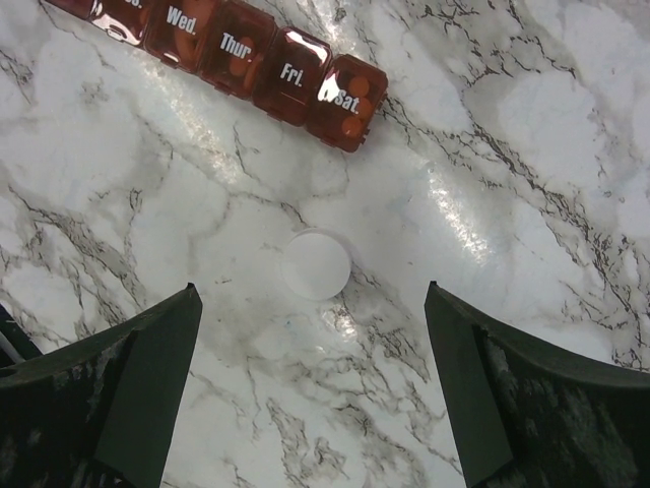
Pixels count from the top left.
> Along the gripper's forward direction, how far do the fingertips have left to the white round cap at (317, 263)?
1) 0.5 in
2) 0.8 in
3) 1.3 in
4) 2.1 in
4)
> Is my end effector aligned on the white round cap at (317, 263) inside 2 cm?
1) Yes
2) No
2)
